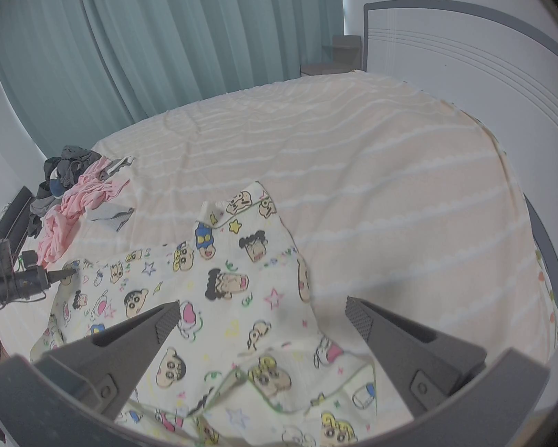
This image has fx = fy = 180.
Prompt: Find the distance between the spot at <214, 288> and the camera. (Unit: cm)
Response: Roughly 23.6 cm

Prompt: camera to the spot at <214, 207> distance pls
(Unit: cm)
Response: Roughly 30.9 cm

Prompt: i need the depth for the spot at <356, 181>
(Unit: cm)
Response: Roughly 29.9 cm

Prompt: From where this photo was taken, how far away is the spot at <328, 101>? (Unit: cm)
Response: Roughly 49.7 cm

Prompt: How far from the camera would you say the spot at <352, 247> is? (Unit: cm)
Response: Roughly 24.3 cm

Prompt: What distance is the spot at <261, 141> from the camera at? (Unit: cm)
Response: Roughly 45.2 cm

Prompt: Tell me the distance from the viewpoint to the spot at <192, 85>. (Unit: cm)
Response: Roughly 99.1 cm

